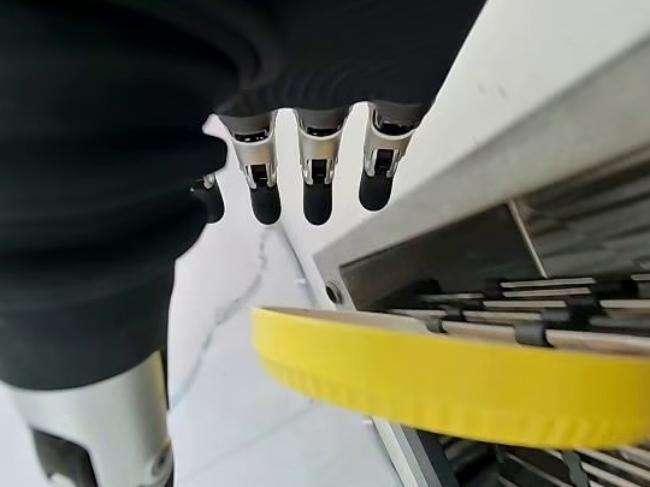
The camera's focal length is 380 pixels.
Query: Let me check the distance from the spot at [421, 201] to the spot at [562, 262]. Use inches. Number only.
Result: 3.2
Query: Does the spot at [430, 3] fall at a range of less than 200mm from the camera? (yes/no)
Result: Yes.
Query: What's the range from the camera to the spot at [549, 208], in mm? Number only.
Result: 174
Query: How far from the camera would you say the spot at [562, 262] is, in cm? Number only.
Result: 18.2
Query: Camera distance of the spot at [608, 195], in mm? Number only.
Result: 149
